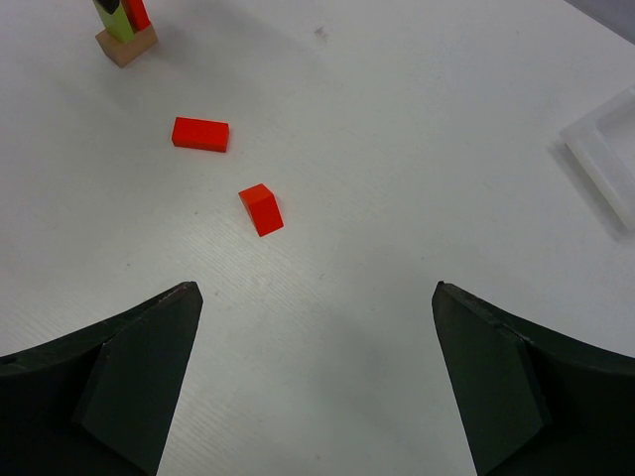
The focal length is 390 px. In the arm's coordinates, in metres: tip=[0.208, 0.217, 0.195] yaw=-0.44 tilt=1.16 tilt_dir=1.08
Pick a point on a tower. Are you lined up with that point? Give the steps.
Tower: at (125, 32)
Where the gripper would land, going straight down: (289, 328)
Gap right in the picture ≈ -0.162 m
Gap up in the picture ≈ 0.269 m
Picture right, in the arm's axes = (cos(yaw), sin(yaw)) = (cos(-0.44), sin(-0.44)) = (0.905, -0.426)
Picture up, in the arm's axes = (-sin(yaw), cos(yaw)) = (0.426, 0.905)
Move = gap right * picture right + gap up * picture up = -0.162 * (0.905, -0.426) + 0.269 * (0.426, 0.905) = (-0.032, 0.312) m
New position = tip + move = (0.208, 0.217) + (-0.032, 0.312) = (0.176, 0.529) m
Length of the move = sqrt((-0.032)^2 + 0.312^2) = 0.314 m
Lined up (within 0.02 m)? 0.314 >= 0.02, so no
